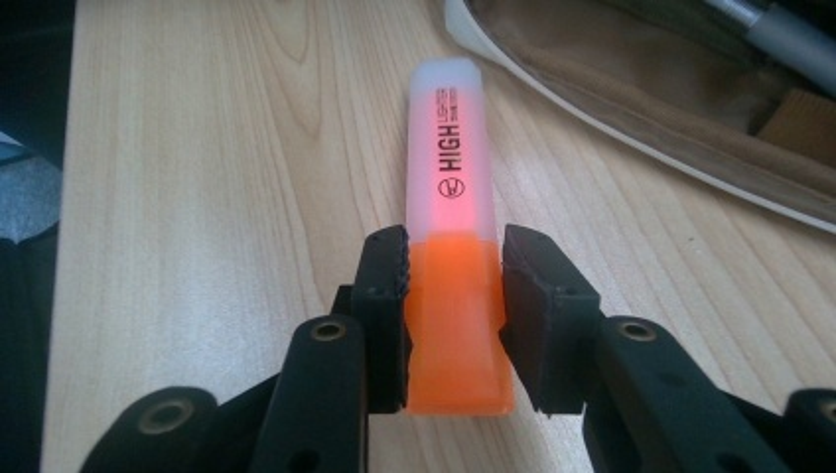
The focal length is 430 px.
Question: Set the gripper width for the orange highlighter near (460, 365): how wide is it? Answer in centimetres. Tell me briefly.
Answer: Maybe 1.8 centimetres.

